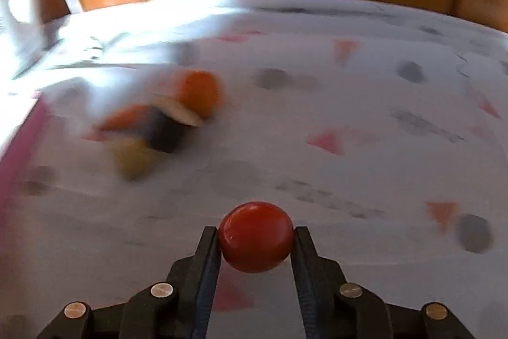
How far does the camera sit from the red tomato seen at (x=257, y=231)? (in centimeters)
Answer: 11.0 centimeters
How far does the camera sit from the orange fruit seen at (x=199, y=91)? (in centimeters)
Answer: 20.7 centimeters
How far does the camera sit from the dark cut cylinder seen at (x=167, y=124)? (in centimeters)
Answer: 17.8 centimeters
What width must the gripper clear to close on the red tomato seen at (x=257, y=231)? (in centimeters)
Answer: 3.0 centimeters
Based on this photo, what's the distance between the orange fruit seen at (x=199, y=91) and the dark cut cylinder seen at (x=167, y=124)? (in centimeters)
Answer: 4.2 centimeters
